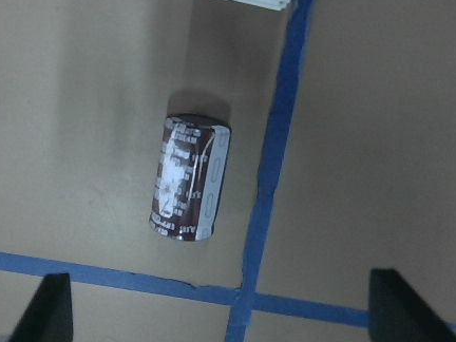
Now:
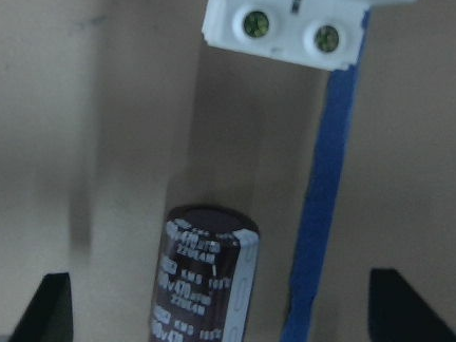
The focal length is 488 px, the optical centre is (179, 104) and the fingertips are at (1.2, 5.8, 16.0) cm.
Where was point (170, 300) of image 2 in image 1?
[166, 171]
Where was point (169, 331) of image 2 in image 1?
[165, 194]
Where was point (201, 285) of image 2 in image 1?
[187, 159]
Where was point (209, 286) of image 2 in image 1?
[192, 159]
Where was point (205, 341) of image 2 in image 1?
[189, 199]
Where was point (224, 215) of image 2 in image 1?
[208, 119]
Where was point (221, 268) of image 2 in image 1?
[201, 148]
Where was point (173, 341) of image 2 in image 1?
[168, 200]
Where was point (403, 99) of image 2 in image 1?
[343, 41]
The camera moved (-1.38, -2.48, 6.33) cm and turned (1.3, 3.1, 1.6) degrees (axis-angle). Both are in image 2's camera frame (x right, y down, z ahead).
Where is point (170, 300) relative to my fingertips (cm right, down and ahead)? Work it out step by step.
Same point in image 1: (166, 171)
Lens distortion: small
With the camera's turn undone = (166, 171) rotated by (-1.3, -3.1, -1.6) degrees = (141, 183)
Disparity in y = 183 − 300 = -117 px
Pixels from centre = 183 − 104 = 79 px
Depth = (focal length × move down − pixels from centre × move ahead) / disparity = (488 × (-2.48) − 79 × 6.33) / (-117) = (-1210.24 − 500.07) / (-117) = -1710.31 / (-117) = 14.6 cm
Right of the camera = (x − centre x) × depth / focal length = (170 − 179) × 14.6 / 488 = -0.3 cm
Down from the camera = (y − centre y) × depth / focal length = (300 − 104) × 14.6 / 488 = 5.9 cm
Offset = (right, down, depth) − fingertips = (-0.3, 5.9, 14.6) − (1.2, 5.8, 16.0) = (-1.5, 0.1, -1.4) cm
Would closing now pinch that exact spot? yes
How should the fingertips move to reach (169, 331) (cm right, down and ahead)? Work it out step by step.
Same point in image 1: (165, 194)
Lens distortion: small
With the camera's turn undone = (165, 194) rotated by (-1.3, -3.1, -1.6) degrees = (141, 207)
Disparity in y = 207 − 331 = -124 px
Pixels from centre = 207 − 104 = 103 px
Depth = (focal length × move down − pixels from centre × move ahead) / disparity = (488 × (-2.48) − 103 × 6.33) / (-124) = (-1210.24 − 651.99) / (-124) = -1862.23 / (-124) = 15.0 cm
Right of the camera = (x − centre x) × depth / focal length = (169 − 179) × 15.0 / 488 = -0.3 cm
Down from the camera = (y − centre y) × depth / focal length = (331 − 104) × 15.0 / 488 = 7.0 cm
Offset = (right, down, depth) − fingertips = (-0.3, 7.0, 15.0) − (1.2, 5.8, 16.0) = (-1.5, 1.2, -1.0) cm
Would closing now pinch that exact spot? maybe
